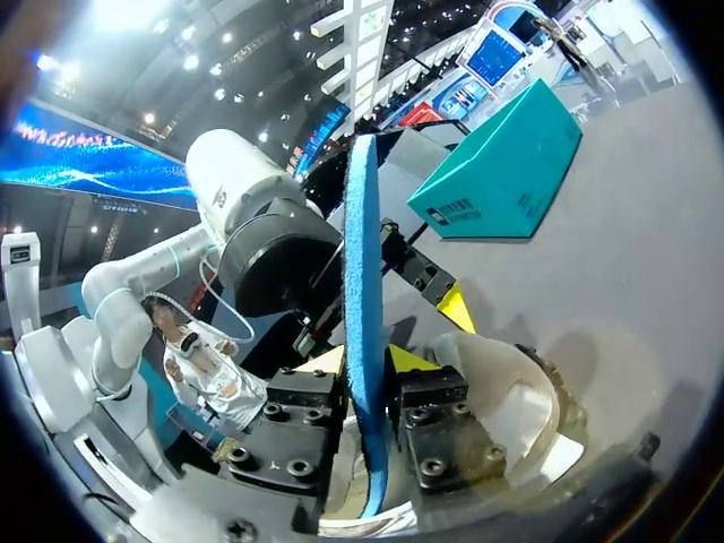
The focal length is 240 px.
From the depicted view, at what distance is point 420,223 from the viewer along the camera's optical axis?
2.594 meters

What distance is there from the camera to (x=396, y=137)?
2.457m

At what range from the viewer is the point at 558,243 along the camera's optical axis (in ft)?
0.732

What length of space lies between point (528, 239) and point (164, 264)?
714 mm

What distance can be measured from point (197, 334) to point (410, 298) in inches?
52.35

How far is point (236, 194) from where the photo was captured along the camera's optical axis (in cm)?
18.4

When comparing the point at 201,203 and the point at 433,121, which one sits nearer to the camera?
the point at 201,203

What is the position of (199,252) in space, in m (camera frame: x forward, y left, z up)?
(0.535, 0.453, 0.022)

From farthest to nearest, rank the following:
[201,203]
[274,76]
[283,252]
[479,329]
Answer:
[274,76], [479,329], [201,203], [283,252]

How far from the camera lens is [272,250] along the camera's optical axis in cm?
12.5

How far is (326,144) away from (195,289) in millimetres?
5166

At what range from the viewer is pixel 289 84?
15.170 ft

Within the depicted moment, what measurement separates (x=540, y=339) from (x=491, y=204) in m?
0.210

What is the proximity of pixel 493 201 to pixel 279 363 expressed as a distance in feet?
9.465

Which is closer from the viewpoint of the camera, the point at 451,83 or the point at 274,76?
the point at 274,76

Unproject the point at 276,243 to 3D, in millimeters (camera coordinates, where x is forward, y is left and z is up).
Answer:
(126, 50, 10)

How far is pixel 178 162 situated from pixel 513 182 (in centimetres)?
647.2

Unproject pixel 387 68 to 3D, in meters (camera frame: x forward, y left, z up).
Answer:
(5.569, -0.609, 5.860)

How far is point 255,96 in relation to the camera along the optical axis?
428.6cm

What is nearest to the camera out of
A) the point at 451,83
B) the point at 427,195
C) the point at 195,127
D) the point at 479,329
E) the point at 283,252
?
the point at 283,252

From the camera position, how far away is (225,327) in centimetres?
248.0

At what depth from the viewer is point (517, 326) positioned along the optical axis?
0.677 feet
